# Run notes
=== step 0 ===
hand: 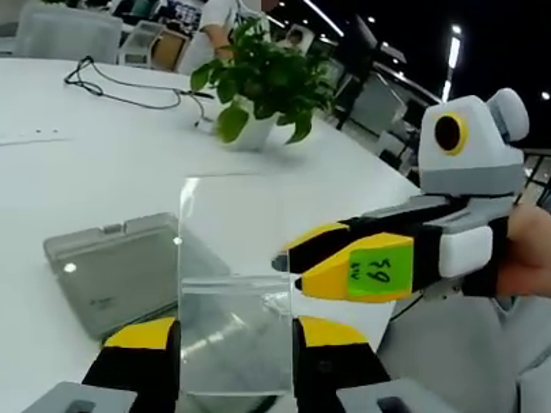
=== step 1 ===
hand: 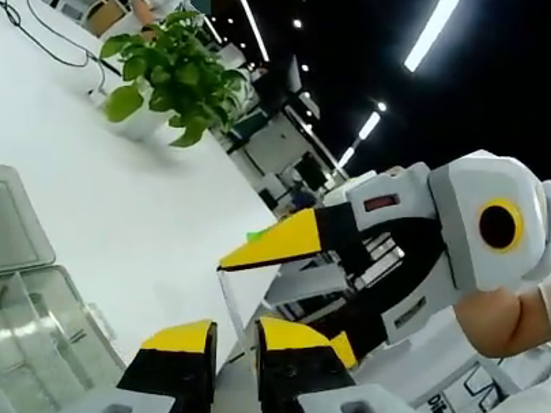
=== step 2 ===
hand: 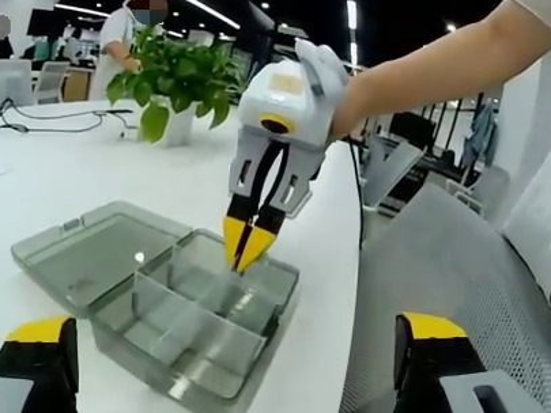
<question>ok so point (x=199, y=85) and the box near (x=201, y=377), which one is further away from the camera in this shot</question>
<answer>point (x=199, y=85)</answer>
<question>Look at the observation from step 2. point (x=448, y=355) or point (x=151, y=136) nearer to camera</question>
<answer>point (x=448, y=355)</answer>
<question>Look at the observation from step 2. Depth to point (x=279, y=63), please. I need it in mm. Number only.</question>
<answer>201</answer>
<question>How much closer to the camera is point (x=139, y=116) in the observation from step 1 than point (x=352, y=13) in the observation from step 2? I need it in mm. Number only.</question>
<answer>3332</answer>
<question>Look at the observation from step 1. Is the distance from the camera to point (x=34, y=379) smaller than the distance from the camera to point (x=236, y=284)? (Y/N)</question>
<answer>Y</answer>
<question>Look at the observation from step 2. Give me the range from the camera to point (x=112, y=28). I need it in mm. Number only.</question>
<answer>1070</answer>
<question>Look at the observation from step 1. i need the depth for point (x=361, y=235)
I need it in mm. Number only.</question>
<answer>141</answer>
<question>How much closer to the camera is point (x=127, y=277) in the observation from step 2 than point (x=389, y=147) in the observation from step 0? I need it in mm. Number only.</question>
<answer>5072</answer>
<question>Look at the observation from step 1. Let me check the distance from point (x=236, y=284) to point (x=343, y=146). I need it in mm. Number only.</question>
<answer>5368</answer>
